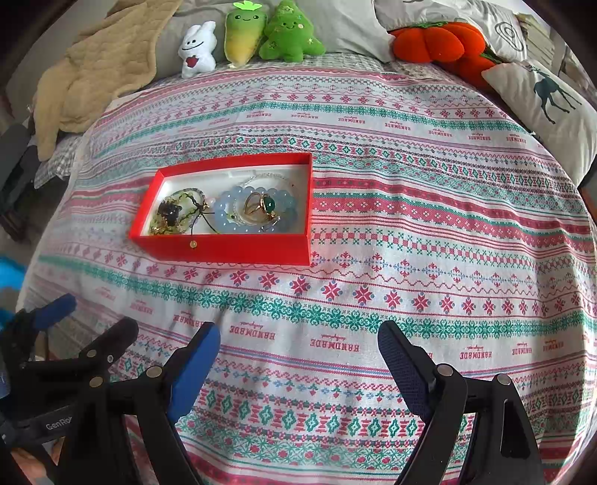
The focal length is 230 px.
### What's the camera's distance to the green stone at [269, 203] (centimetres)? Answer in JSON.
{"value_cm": 19.4}

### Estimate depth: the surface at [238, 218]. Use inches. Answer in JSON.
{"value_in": 7.9}

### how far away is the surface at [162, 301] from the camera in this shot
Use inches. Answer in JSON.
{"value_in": 8.3}

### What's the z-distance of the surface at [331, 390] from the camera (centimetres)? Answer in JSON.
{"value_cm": 16.4}

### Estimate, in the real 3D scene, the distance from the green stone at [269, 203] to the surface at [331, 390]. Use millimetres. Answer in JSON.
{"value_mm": 165}

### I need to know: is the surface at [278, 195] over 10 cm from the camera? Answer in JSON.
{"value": true}

